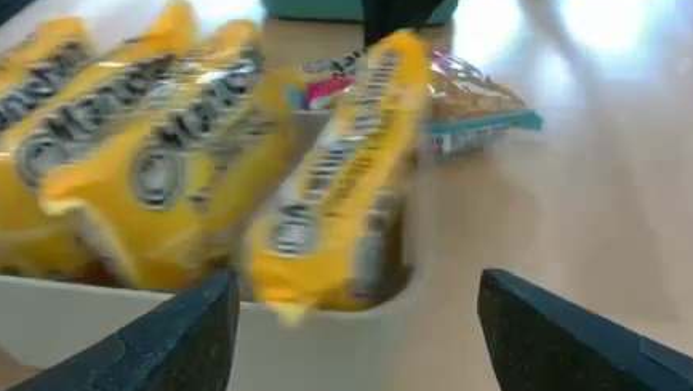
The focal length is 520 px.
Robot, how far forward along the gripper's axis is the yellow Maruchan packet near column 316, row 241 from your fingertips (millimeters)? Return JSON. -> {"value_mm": 39}
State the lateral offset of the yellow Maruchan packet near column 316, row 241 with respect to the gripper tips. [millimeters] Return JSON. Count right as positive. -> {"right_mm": -8}
